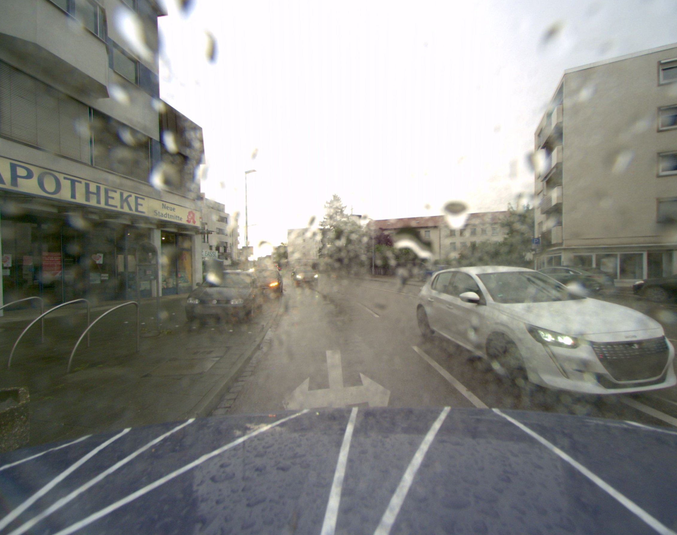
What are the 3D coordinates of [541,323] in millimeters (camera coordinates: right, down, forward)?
(2410, 661, 3062)

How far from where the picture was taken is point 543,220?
23175mm

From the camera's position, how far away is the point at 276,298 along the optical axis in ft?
45.6

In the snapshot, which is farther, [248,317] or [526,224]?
[526,224]

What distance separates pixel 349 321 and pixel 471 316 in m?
4.66

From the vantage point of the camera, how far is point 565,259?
17490 millimetres

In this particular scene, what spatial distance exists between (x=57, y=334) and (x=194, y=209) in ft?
30.5

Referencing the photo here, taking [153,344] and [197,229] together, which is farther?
[197,229]

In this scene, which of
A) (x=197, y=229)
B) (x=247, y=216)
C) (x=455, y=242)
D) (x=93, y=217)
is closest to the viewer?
(x=93, y=217)

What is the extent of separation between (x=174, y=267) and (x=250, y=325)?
8.01 meters

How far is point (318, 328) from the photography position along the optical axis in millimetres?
7445

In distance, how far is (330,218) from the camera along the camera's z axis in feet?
197

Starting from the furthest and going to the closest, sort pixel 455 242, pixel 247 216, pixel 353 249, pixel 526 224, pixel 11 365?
pixel 455 242 → pixel 353 249 → pixel 526 224 → pixel 247 216 → pixel 11 365

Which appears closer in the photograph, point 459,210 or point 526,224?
point 526,224

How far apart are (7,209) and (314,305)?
9.20m

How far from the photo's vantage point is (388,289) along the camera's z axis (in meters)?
17.3

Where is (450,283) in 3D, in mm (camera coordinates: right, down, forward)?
(2045, 287, 4776)

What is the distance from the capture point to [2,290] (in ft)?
26.3

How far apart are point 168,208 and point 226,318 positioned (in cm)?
855

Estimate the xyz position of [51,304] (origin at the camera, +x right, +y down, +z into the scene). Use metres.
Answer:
(-11.57, 1.53, 11.89)

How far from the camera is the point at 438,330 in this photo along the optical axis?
4.85m

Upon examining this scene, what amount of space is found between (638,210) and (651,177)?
2.05m

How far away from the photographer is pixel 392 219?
61971mm
